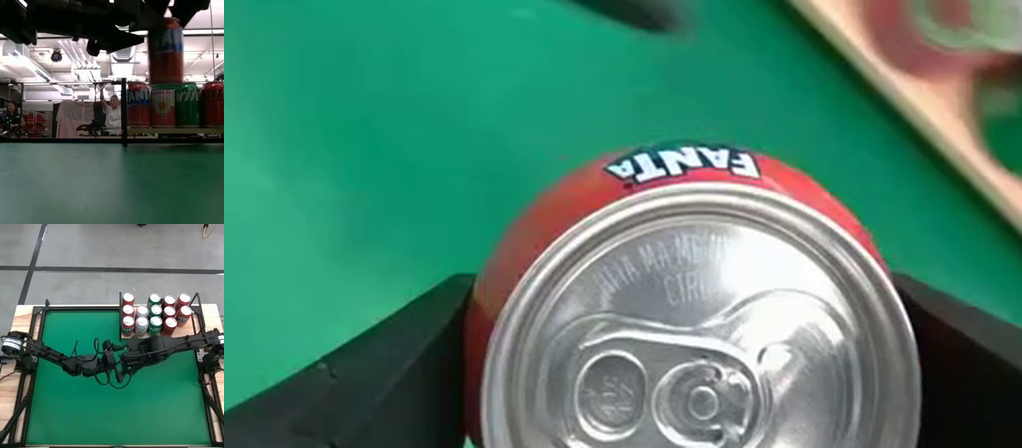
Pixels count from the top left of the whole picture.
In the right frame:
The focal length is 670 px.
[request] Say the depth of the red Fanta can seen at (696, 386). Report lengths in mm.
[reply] approx. 82 millimetres
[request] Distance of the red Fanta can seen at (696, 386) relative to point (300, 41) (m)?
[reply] approx. 0.29 metres
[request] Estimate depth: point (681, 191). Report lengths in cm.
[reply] approx. 8 centimetres
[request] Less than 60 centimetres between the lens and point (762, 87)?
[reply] yes
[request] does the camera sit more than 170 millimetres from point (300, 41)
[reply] yes
